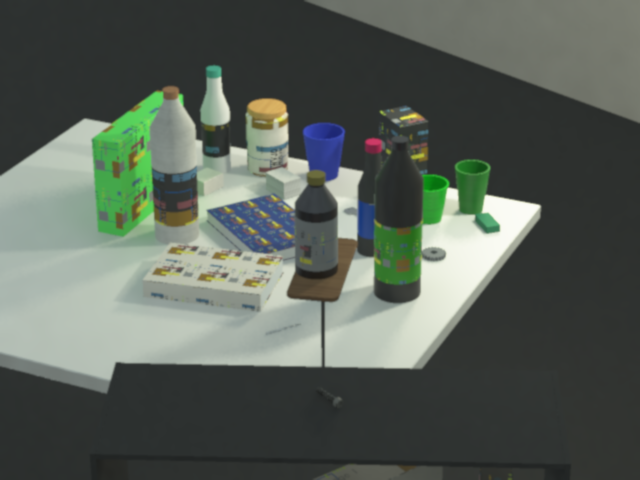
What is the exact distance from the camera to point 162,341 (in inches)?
121.25

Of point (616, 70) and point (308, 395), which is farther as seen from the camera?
point (616, 70)

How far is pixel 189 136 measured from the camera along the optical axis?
3.322 metres

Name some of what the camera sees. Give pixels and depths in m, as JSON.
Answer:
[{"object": "cup", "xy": [471, 185], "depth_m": 3.484}, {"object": "bottle", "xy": [215, 125], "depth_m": 3.645}]

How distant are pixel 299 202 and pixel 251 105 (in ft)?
3.130

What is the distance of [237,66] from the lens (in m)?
6.471

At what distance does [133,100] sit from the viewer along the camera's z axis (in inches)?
243.41

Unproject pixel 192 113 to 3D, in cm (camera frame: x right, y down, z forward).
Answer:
(-44.6, -44.3, 607.6)

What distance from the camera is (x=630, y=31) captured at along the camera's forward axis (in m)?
5.892

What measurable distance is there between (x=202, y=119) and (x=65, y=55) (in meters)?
3.041

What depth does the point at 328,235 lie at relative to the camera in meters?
2.743

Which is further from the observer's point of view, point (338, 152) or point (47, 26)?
point (47, 26)

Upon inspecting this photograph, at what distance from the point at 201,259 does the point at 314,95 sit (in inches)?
117.99

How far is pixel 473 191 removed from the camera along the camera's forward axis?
3.492 m

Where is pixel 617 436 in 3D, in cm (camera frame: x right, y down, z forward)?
(73.1, 48.3, 426.9)

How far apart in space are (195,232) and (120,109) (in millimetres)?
2762

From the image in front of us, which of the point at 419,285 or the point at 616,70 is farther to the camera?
the point at 616,70

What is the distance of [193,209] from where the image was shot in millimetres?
3396
